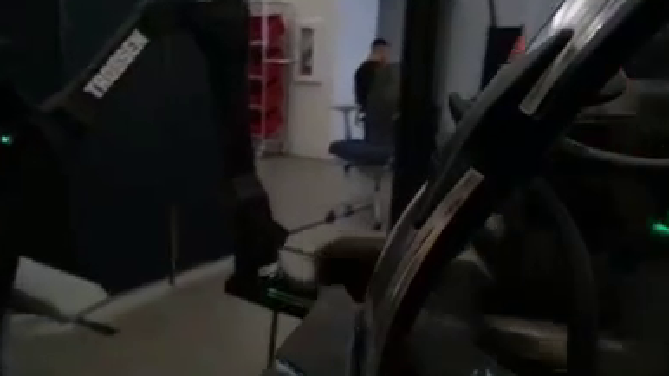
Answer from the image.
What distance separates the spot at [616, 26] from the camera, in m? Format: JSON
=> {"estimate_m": 0.067}
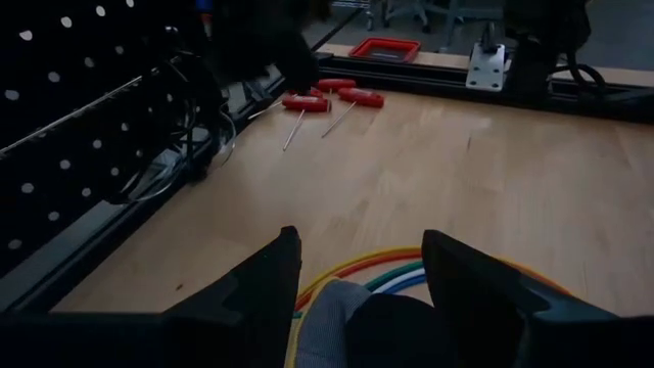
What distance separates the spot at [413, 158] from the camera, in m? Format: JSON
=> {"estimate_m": 0.403}
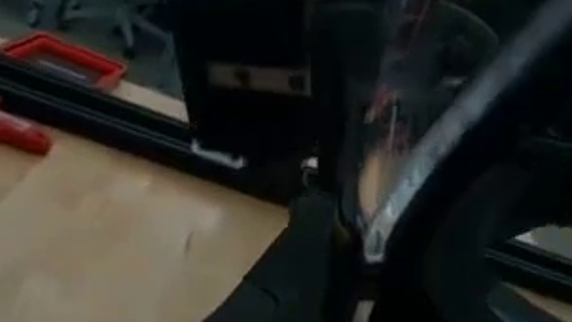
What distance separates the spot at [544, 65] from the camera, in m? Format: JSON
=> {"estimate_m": 0.068}
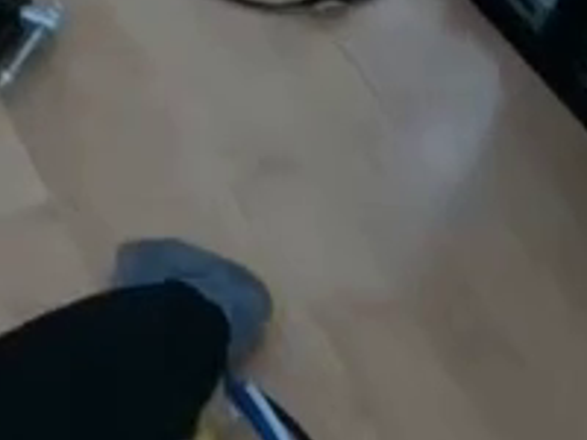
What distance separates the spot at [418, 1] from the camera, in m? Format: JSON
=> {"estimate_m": 0.619}
